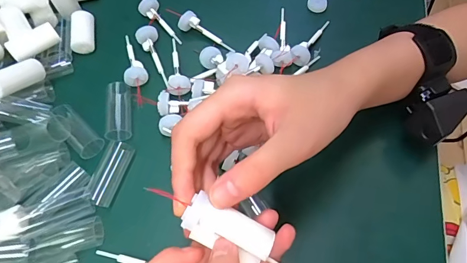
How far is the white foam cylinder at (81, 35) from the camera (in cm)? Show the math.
Endpoints: (82, 10), (82, 54)
Physical size ~ 4.4 cm
Size in the image = 54 - 10 = 44 px
Focal length ~ 370 px
Depth = focal length * physical size / size in the image = 370 * 4.4 / 44 = 37.0 cm
